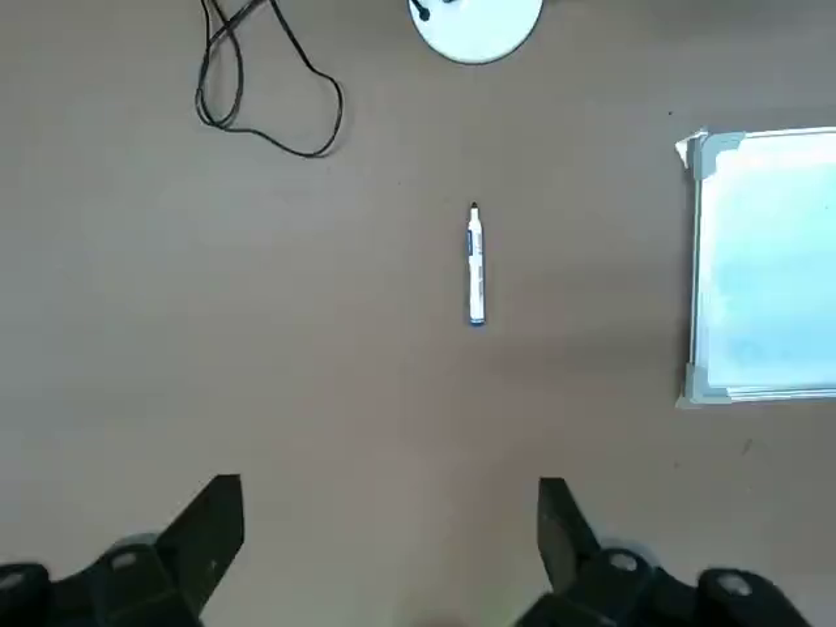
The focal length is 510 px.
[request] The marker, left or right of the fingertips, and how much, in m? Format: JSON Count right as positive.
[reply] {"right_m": 0.061}
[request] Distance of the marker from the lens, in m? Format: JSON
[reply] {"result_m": 0.560}
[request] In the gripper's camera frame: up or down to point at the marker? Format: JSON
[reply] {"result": "up"}
